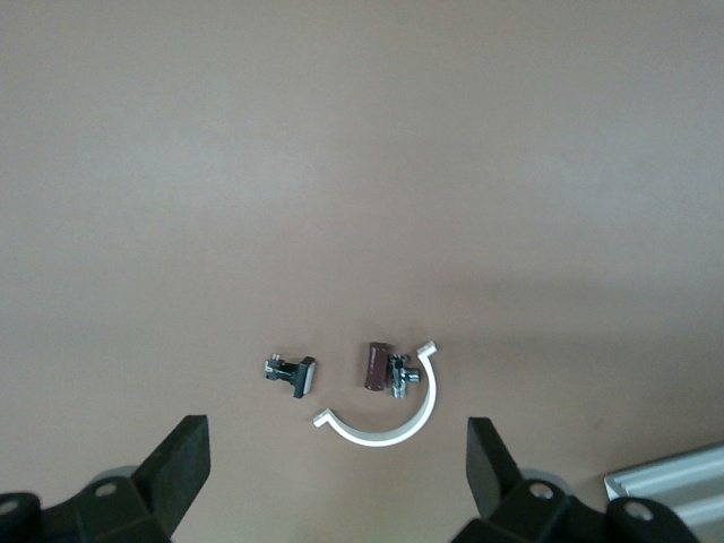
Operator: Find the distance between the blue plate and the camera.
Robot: I'd need a view that shows the blue plate, and this one doesn't.
